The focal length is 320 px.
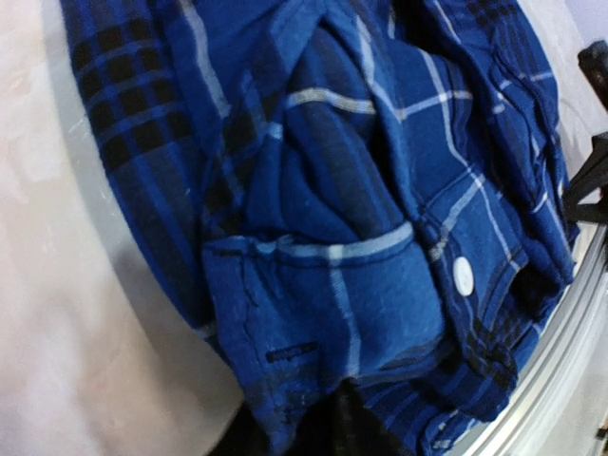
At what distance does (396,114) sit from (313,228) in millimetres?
37

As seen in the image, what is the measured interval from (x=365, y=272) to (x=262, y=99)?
0.144 feet

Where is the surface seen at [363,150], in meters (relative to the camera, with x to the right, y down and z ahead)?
(0.014, -0.016, 0.071)

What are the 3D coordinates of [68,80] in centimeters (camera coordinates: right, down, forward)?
(-6.8, -4.2, 7.2)

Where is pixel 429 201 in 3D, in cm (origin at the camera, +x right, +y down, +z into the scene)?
(4.3, -0.7, 10.2)

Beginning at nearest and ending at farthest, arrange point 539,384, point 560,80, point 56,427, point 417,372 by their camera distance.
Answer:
point 56,427 < point 417,372 < point 539,384 < point 560,80

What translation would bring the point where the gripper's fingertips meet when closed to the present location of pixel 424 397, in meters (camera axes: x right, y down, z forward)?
(0.046, 0.013, 0.012)

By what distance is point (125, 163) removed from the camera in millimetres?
70

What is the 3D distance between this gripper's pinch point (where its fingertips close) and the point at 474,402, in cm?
6.7

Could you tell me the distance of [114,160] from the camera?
0.227 ft

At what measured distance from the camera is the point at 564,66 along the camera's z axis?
257 millimetres

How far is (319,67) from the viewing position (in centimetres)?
6.7

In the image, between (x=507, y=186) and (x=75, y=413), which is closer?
(x=75, y=413)

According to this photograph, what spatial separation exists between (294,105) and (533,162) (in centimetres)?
13.6

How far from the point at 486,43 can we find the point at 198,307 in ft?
0.613

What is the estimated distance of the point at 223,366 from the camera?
8.9cm

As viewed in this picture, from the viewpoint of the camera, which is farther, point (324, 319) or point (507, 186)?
point (507, 186)

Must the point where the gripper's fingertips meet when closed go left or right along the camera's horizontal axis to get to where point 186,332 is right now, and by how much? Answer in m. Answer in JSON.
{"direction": "left", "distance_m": 0.033}

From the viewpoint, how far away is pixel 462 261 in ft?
0.311

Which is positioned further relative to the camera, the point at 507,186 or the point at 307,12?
the point at 507,186

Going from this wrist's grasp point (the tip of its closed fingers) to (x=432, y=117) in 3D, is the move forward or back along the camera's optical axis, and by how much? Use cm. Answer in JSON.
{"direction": "forward", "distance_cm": 2.1}

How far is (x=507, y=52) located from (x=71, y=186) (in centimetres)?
21.1

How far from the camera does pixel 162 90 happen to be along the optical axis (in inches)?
2.82

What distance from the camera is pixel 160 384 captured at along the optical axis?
80 mm

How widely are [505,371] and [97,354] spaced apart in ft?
0.473

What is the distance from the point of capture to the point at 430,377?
0.102 m

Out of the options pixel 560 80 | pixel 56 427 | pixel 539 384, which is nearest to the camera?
pixel 56 427
